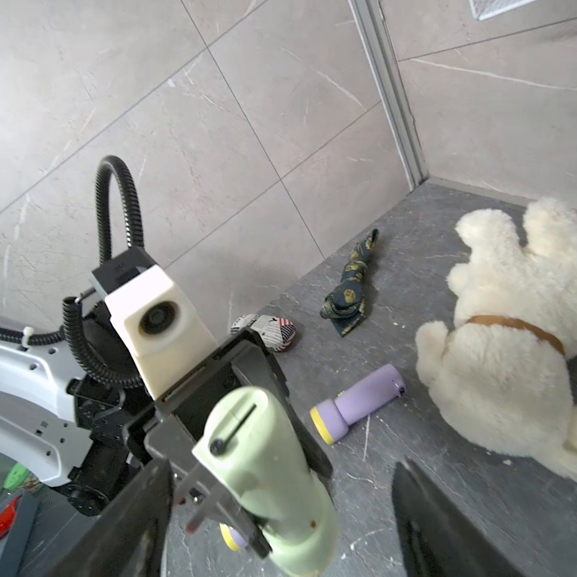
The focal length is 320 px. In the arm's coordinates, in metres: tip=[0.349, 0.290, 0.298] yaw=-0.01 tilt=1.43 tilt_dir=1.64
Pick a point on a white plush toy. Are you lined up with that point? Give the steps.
White plush toy: pixel (545, 295)
Spot straight below the gripper: below the picture
Offset right in the picture: about 0.170 m
Offset up in the picture: about 0.194 m
Picture right, in the arm's axes = (cos(yaw), sin(yaw)) = (cos(-0.01), sin(-0.01)) = (1.000, -0.010)
Picture up, in the arm's axes = (-sin(yaw), cos(yaw)) = (0.010, 1.000)
Move = offset right * picture right + offset up * picture up = 0.170 * (1.000, -0.010) + 0.194 * (0.010, 1.000) = (0.172, 0.192) m
Goal = tip + move = (0.349, 0.290) + (0.172, 0.192) = (0.521, 0.482) m
Distance to move = sqrt(0.172^2 + 0.192^2) = 0.258 m
Lined up (within 0.02 m)? 0.258 >= 0.02, so no
